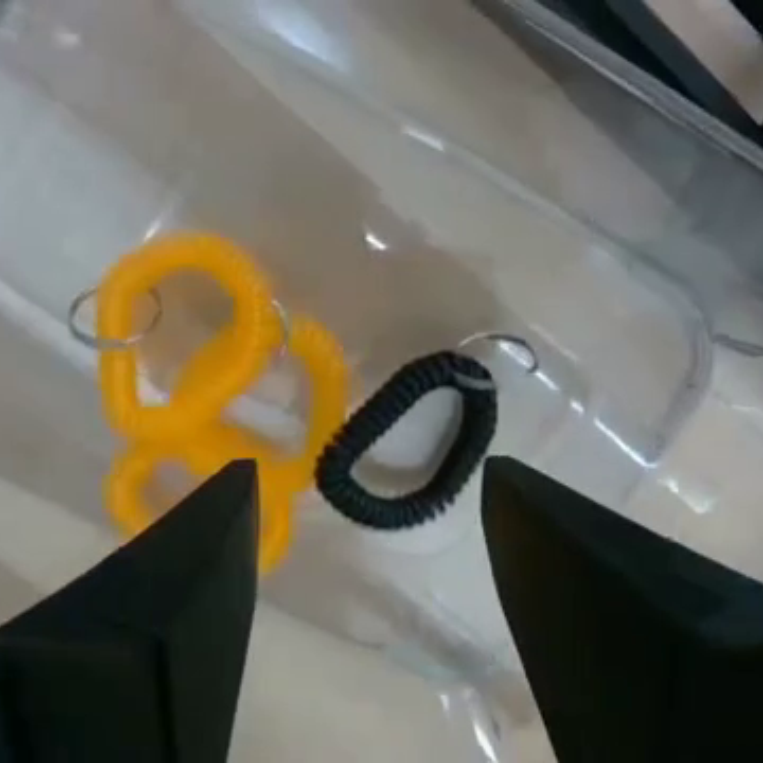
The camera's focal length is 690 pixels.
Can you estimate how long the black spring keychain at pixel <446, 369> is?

Best guess, 2.4 inches.

